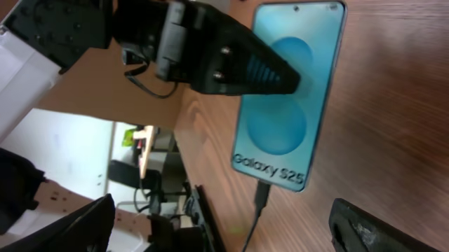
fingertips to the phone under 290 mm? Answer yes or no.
yes
